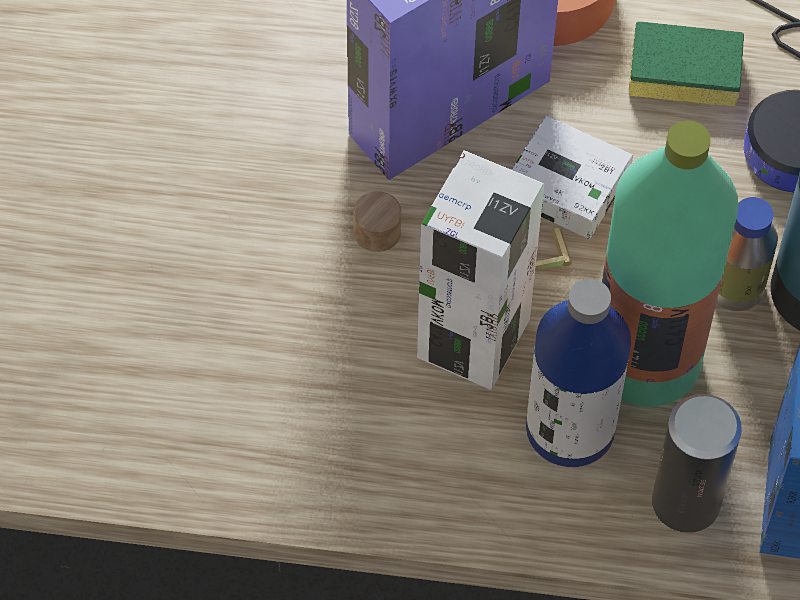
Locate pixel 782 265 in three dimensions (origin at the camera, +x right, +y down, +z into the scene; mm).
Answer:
(301, -27, 1947)

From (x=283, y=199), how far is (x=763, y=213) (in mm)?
400

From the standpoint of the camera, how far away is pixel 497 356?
6.282 feet

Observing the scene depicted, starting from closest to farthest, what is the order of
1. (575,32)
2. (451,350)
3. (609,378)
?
(609,378)
(451,350)
(575,32)

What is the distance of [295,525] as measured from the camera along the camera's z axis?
6.202 feet

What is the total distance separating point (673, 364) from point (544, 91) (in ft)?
1.047

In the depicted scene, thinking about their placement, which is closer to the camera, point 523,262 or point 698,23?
point 523,262

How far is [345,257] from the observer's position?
6.601ft

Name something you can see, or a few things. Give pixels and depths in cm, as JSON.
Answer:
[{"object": "box", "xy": [573, 174], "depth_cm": 202.1}, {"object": "bottle", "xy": [749, 256], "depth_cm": 192.1}]

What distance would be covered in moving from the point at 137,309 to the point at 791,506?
1.796ft

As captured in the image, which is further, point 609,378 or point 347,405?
point 347,405

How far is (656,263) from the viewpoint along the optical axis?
5.781 ft

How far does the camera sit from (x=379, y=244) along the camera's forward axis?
6.572 ft

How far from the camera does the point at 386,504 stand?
1.900m

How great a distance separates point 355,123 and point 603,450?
352mm

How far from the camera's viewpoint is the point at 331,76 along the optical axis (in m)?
2.103

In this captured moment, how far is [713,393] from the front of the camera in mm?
1951

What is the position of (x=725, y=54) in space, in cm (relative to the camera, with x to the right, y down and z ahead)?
(27.4, -20.7, 208.3)
